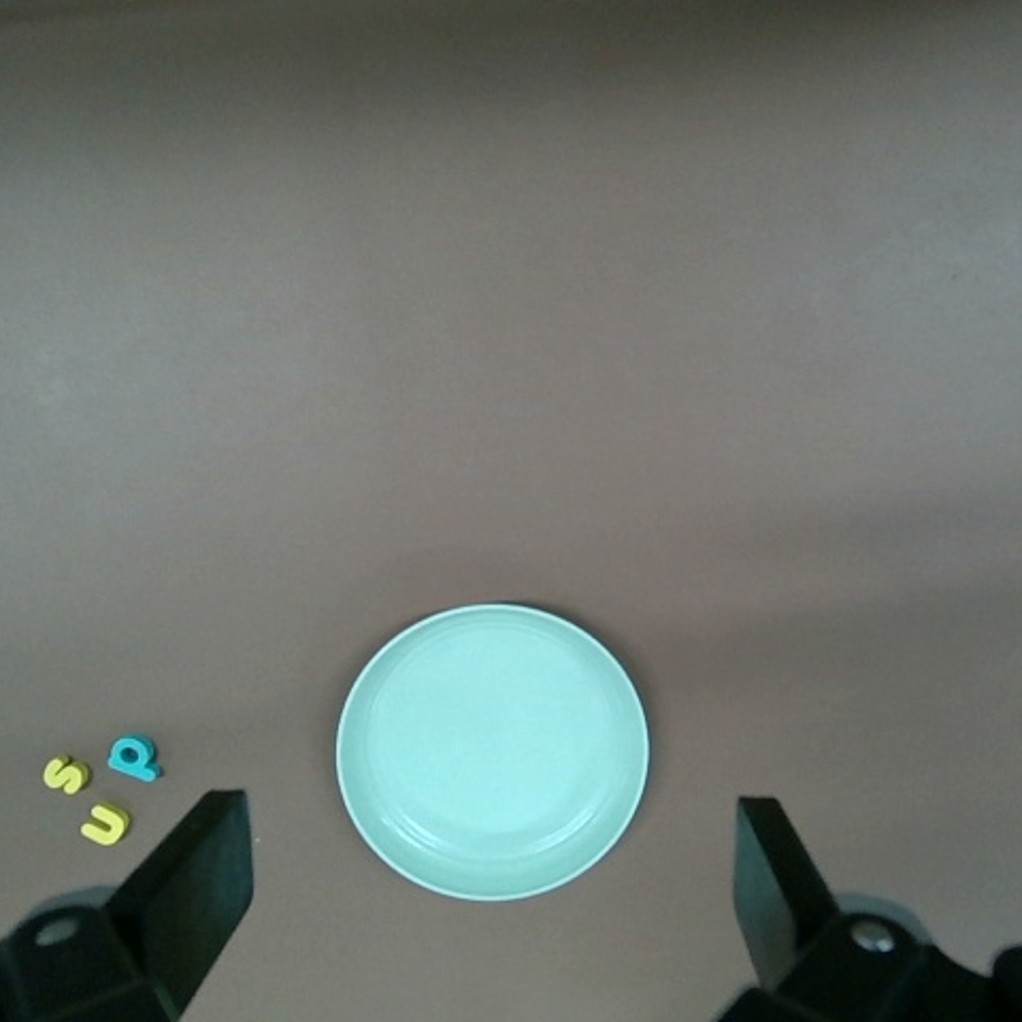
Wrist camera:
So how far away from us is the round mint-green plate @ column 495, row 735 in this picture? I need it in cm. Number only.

54.3

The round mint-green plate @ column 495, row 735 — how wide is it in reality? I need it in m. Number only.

0.197

